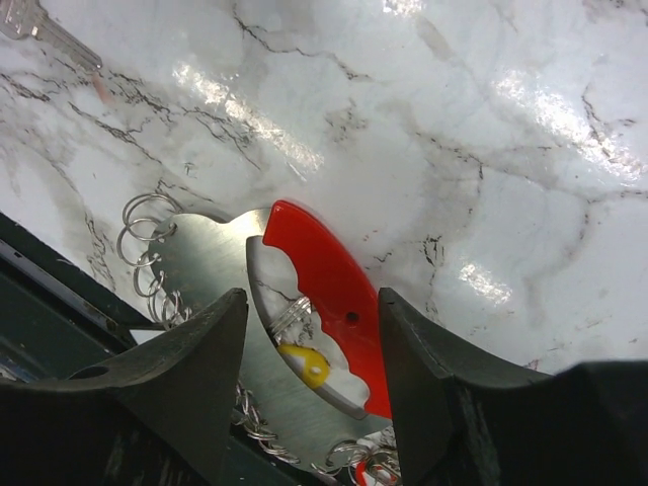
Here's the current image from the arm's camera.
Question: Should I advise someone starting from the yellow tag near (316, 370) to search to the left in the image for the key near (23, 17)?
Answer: Yes.

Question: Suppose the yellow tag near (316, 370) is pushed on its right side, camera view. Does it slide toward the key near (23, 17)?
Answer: Yes.

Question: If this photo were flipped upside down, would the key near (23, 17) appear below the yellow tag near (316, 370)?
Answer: Yes.

